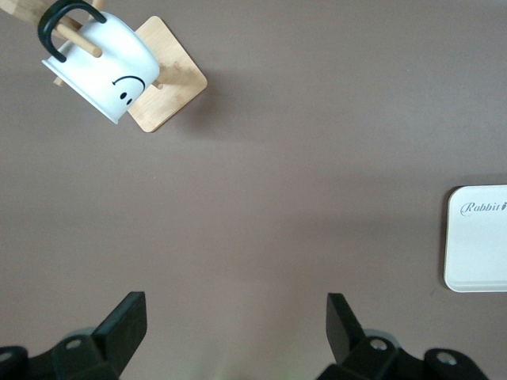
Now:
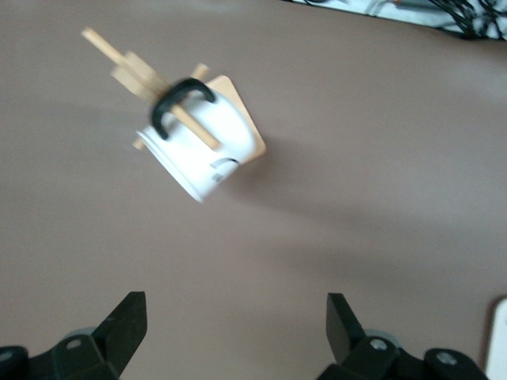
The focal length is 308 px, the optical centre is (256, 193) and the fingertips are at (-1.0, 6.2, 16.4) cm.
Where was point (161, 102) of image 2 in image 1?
[44, 22]
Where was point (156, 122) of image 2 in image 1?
[46, 43]
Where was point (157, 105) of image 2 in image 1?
[41, 26]
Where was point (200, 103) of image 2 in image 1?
[93, 25]
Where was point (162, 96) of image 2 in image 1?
[43, 17]
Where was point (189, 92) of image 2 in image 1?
[77, 13]
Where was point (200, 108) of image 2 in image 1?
[92, 29]
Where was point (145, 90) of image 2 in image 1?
[24, 11]
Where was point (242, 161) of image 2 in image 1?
[151, 81]
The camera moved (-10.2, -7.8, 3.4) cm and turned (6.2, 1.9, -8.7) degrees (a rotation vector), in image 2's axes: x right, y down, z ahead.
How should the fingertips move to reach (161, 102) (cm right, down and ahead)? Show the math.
Match in image 1: (44, 22)
Lens distortion: small
Corrected for the turn = (44, 22) rotated by (-6.2, -1.9, 8.7) degrees = (67, 31)
Shift in x = 67 - 161 = -94 px
Pixels from centre = 67 - 256 = -189 px
Depth = (focal length * move right - pixels from centre * move ahead) / shift = (308 * (-10.2) - (-189) * 3.4) / (-94) = (-3141.6 - (-642.6)) / (-94) = -2499 / (-94) = 26.6 cm
Right of the camera = (x - centre x) * depth / focal length = (161 - 256) * 26.6 / 308 = -8.2 cm
Down from the camera = (y - centre y) * depth / focal length = (102 - 193) * 26.6 / 308 = -7.9 cm
Offset = (right, down, depth) - fingertips = (-8.2, -7.9, 26.6) - (-1.0, 6.2, 16.4) = (-7.2, -14.1, 10.2) cm
Between the fingers? no
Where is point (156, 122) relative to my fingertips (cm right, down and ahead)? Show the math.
Match in image 1: (46, 43)
Lens distortion: small
Corrected for the turn = (46, 43) rotated by (-6.2, -1.9, 8.7) degrees = (64, 50)
Shift in x = 64 - 156 = -92 px
Pixels from centre = 64 - 256 = -192 px
Depth = (focal length * move right - pixels from centre * move ahead) / shift = (308 * (-10.2) - (-192) * 3.4) / (-92) = (-3141.6 - (-652.8)) / (-92) = -2488.8 / (-92) = 27.1 cm
Right of the camera = (x - centre x) * depth / focal length = (156 - 256) * 27.1 / 308 = -8.8 cm
Down from the camera = (y - centre y) * depth / focal length = (122 - 193) * 27.1 / 308 = -6.2 cm
Offset = (right, down, depth) - fingertips = (-8.8, -6.2, 27.1) - (-1.0, 6.2, 16.4) = (-7.8, -12.4, 10.7) cm
Between the fingers? no
